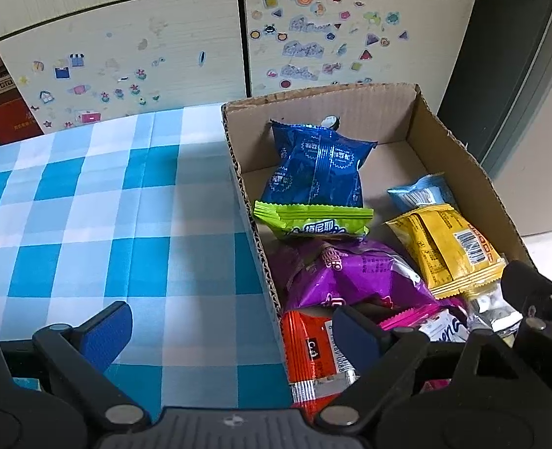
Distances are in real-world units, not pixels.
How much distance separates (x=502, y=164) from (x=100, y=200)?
496mm

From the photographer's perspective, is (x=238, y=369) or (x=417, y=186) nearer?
(x=238, y=369)

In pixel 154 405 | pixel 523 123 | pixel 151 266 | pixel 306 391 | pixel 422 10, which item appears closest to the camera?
pixel 306 391

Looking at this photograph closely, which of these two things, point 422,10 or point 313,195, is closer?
point 313,195

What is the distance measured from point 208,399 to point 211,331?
0.170 ft

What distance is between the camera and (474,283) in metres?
0.213

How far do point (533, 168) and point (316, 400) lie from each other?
46.6 centimetres

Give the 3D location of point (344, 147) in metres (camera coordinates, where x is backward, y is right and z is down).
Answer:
(-0.270, 0.053, -0.058)

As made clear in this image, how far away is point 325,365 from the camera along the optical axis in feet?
0.590

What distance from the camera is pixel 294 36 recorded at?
0.340m

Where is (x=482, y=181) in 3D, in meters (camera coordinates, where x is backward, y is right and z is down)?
(-0.267, 0.172, -0.035)

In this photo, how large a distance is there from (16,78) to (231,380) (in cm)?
38.0

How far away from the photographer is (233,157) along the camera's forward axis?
26.1cm

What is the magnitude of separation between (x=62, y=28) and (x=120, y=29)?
62 millimetres

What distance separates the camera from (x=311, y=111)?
0.299m

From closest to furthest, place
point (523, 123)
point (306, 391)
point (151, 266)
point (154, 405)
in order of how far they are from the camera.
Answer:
point (306, 391) < point (154, 405) < point (151, 266) < point (523, 123)

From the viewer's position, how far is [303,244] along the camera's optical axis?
0.806 feet

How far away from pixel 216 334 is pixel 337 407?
209mm

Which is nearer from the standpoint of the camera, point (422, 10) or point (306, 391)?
point (306, 391)

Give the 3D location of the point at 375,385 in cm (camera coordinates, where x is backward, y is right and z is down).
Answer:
(-7.3, 2.3, 3.5)

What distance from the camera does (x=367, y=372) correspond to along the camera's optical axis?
0.259 ft

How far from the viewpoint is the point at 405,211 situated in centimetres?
28.8

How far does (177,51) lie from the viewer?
334 millimetres
